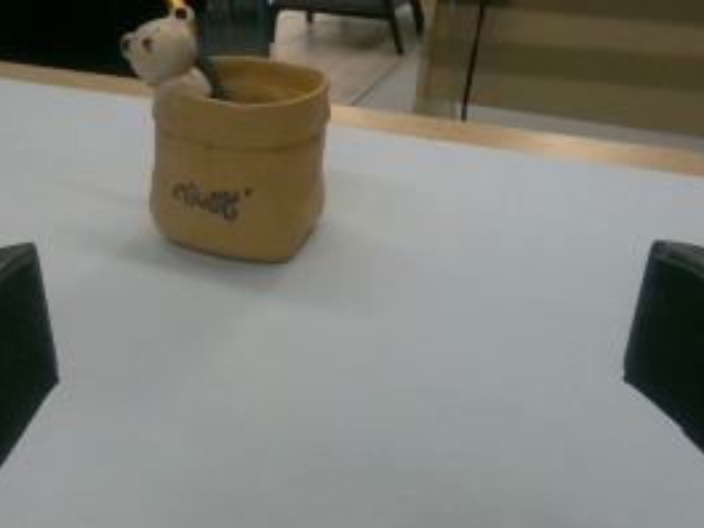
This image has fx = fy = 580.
Which lies at the greater depth: the point at [342, 145] or the point at [68, 473]? the point at [342, 145]
Which lies at the greater depth: the point at [481, 481] or the pot at [241, 158]? the pot at [241, 158]
Which lies at the greater depth: the point at [388, 444] or the point at [206, 17]? the point at [206, 17]
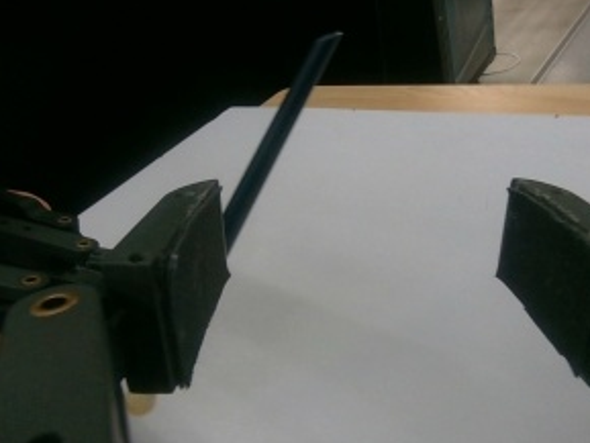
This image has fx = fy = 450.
Which lies at the greater depth: the point at [415, 3] or the point at [299, 374]? the point at [415, 3]
Which lies at the greater depth: the point at [580, 115] or the point at [295, 354]? the point at [580, 115]
Which lies at the greater depth: the point at [558, 168] or the point at [444, 405]? the point at [558, 168]
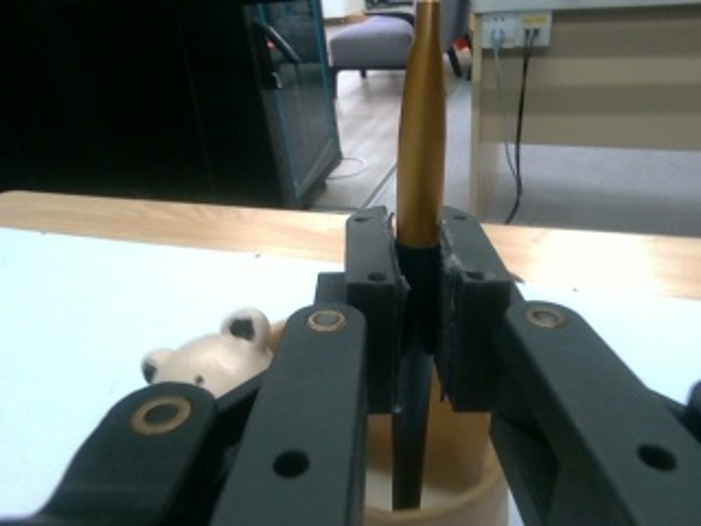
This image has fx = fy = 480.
Which lies at the greater depth: the point at [213, 130] or the point at [228, 325]? the point at [213, 130]
Which lies at the greater depth: the brush at [419, 132] or the point at [277, 185]? the point at [277, 185]
Which lies at the greater depth: the point at [627, 158] or the point at [458, 286]? the point at [627, 158]
